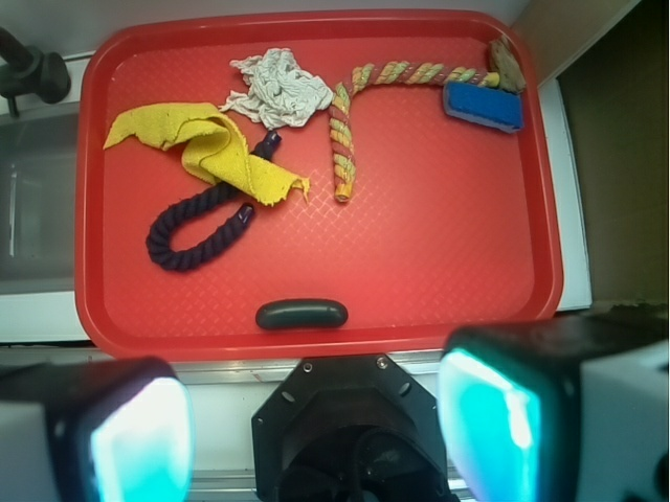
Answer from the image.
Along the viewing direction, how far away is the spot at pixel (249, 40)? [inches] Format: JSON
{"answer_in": 12.5}
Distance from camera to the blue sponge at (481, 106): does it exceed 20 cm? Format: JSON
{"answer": true}
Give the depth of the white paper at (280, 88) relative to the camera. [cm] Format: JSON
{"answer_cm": 30.1}
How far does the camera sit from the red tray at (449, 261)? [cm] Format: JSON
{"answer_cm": 29.8}
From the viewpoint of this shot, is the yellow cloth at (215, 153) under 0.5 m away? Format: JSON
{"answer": true}
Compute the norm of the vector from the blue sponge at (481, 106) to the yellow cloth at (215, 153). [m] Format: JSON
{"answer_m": 0.233}
